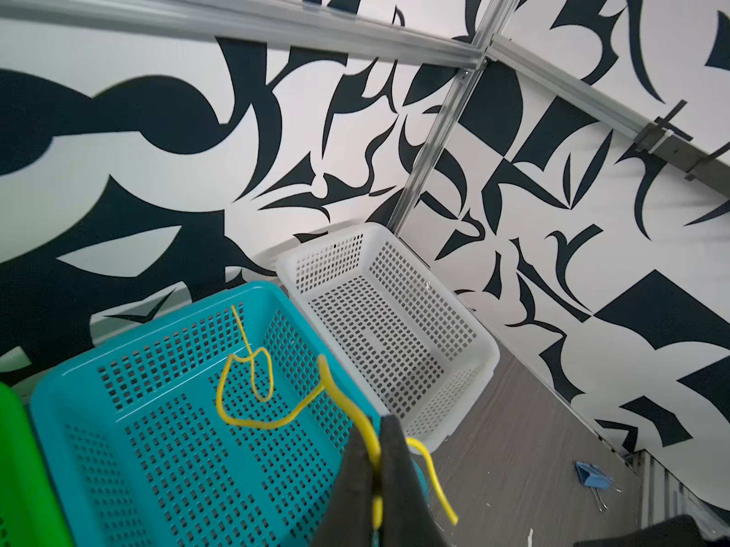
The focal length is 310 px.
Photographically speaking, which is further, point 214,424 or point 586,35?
point 586,35

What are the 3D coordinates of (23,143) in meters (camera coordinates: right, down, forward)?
(-0.270, -0.096, 0.244)

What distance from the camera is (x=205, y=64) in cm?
29.2

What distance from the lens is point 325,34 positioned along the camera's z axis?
32.4 centimetres

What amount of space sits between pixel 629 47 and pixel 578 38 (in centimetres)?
7.4

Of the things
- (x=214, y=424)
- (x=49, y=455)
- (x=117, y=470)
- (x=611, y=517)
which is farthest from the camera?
(x=611, y=517)

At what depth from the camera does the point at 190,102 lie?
307 mm

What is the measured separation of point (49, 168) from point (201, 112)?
136 mm

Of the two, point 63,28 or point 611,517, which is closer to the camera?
point 63,28

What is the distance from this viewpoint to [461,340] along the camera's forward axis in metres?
0.576

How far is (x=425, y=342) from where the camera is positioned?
61.7 centimetres

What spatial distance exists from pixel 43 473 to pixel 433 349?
0.532 metres

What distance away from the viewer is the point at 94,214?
314 millimetres

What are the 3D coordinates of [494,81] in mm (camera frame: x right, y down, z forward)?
(258, -359, 594)

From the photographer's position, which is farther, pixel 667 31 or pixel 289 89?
pixel 667 31

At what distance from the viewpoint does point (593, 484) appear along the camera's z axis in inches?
21.82

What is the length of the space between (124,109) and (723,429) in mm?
985

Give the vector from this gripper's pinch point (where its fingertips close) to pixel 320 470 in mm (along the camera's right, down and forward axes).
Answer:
(-61, 200, 324)

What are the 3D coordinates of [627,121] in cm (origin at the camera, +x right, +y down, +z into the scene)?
(41.2, -22.5, 46.5)

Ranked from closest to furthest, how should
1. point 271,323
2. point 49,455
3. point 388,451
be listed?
point 388,451 < point 49,455 < point 271,323

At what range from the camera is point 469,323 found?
563 mm

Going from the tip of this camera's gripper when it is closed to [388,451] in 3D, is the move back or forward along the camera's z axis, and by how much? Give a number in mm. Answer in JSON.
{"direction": "back", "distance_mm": 19}

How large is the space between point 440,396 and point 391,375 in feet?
0.295

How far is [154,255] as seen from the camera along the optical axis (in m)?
0.395

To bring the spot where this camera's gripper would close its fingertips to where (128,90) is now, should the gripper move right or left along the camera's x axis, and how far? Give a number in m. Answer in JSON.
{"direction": "left", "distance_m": 0.208}

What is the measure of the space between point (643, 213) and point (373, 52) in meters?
0.514

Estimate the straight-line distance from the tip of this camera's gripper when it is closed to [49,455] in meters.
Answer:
0.334
